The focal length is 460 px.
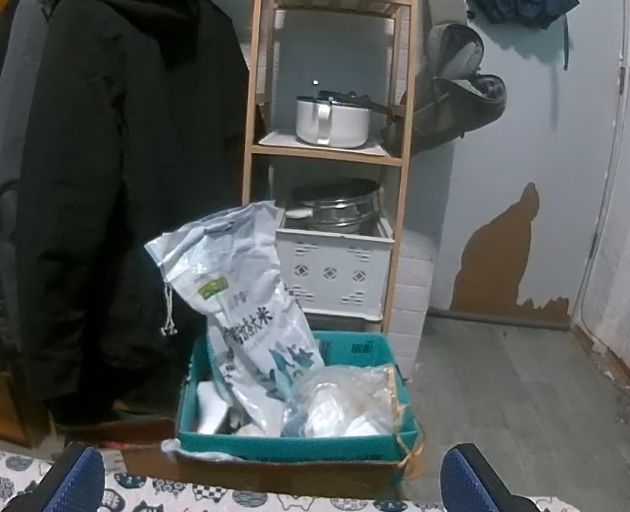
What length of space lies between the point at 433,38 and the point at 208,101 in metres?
0.448

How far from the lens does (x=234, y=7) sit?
1.010 metres

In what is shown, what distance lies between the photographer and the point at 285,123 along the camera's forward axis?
3.587 ft

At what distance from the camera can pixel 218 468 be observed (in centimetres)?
61.0

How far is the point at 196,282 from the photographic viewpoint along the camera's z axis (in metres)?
0.634

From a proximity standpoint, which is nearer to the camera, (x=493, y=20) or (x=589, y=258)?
(x=493, y=20)

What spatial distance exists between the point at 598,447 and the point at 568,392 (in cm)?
28.3

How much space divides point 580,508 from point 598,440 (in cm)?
32.8

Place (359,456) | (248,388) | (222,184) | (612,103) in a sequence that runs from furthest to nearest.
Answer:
(612,103) → (222,184) → (248,388) → (359,456)

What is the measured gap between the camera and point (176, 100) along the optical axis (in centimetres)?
78.0

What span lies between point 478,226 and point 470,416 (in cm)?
74.3

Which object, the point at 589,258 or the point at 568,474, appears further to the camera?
the point at 589,258

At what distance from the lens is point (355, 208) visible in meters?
0.953

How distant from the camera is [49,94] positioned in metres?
0.592

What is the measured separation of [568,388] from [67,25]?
1.698 m

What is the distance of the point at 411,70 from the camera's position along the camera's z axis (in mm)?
793

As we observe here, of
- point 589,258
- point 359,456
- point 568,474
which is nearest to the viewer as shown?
point 359,456

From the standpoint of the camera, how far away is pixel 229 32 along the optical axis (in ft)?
3.118

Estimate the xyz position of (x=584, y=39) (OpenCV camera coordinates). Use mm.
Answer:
(1022, -853, 1398)

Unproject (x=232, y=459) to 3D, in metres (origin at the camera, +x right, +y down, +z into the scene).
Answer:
(-0.114, 0.284, 0.598)

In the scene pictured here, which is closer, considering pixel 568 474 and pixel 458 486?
pixel 458 486

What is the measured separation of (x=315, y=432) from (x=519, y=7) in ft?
4.699

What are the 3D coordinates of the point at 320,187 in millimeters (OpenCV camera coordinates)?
(14, -154, 1034)
